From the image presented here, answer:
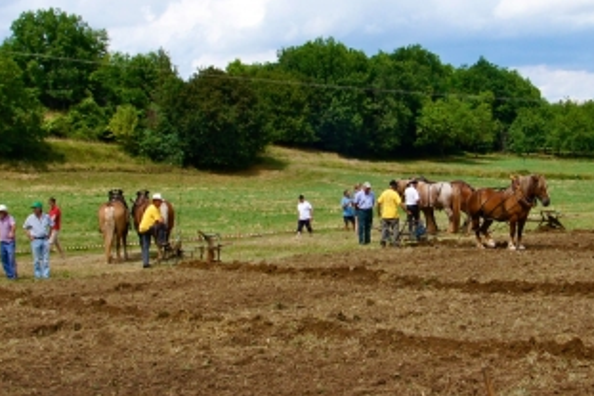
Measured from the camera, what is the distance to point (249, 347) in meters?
13.4

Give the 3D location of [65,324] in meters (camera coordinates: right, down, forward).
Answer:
(-3.42, 1.86, 15.72)

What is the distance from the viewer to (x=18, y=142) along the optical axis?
6848cm

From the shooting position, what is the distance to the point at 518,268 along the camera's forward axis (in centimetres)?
2119

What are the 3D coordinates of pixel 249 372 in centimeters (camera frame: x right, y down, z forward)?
(-53, 193, 1175)

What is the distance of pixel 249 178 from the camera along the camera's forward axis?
6941 centimetres

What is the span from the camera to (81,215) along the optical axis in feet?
136

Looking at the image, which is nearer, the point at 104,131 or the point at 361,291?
the point at 361,291

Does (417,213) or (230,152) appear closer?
(417,213)

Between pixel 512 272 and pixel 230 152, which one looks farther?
pixel 230 152

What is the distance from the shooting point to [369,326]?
1463 cm

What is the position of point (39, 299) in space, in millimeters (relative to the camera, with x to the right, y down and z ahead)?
(-4557, 1786, 18789)

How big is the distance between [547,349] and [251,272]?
424 inches

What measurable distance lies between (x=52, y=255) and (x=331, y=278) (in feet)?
35.5

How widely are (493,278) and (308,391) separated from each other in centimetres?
983

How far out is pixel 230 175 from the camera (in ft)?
231

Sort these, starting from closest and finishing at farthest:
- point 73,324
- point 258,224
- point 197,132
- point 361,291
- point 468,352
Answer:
point 468,352, point 73,324, point 361,291, point 258,224, point 197,132

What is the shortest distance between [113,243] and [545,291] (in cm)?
1240

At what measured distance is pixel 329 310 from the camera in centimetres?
1618

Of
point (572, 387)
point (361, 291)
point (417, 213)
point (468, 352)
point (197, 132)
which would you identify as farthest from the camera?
point (197, 132)

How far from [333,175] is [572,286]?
56210 mm

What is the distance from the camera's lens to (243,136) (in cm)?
7238

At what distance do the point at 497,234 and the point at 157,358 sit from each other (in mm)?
19536
